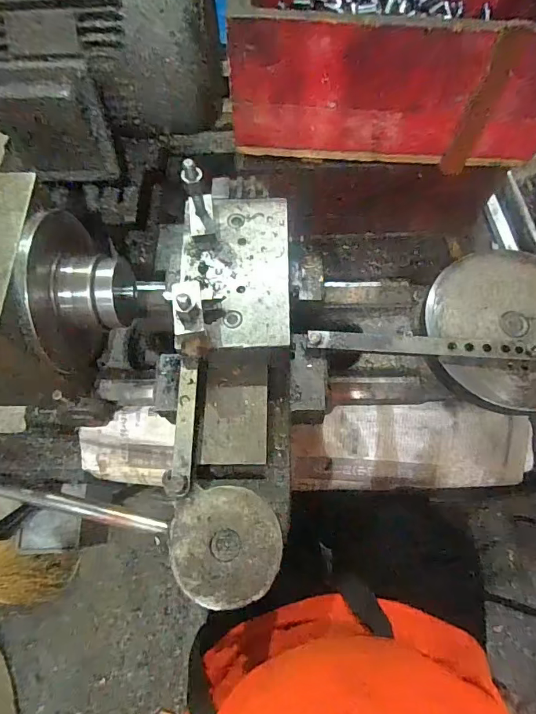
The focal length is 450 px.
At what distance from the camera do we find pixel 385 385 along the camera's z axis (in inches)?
19.14

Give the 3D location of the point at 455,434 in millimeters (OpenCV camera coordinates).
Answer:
(233, 97, 556)

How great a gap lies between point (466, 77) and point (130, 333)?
464mm

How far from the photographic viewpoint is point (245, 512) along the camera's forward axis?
40.3 cm

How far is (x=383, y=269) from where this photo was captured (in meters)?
0.701

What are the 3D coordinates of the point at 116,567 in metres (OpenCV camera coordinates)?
(-0.408, 0.570, 1.211)

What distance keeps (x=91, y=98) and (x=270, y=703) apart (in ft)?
2.052

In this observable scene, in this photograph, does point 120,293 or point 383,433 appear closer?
point 120,293

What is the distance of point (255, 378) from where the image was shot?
462 mm

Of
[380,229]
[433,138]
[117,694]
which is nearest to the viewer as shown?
[433,138]

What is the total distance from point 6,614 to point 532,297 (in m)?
1.386

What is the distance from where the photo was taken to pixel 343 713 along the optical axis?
0.282m

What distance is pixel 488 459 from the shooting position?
556 millimetres

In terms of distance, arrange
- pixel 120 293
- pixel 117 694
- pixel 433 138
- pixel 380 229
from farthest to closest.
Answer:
pixel 117 694 > pixel 380 229 > pixel 433 138 > pixel 120 293

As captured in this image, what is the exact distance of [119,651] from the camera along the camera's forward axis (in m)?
1.144

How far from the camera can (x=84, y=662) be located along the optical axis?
114.3 cm

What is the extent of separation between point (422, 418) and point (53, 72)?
580 mm

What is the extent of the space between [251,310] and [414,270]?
362 mm

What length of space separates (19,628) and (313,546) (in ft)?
3.281

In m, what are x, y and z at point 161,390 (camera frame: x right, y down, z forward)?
(-0.114, 0.037, 0.484)

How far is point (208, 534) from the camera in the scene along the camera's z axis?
399mm

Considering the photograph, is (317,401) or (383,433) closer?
(317,401)

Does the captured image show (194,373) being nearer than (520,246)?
Yes
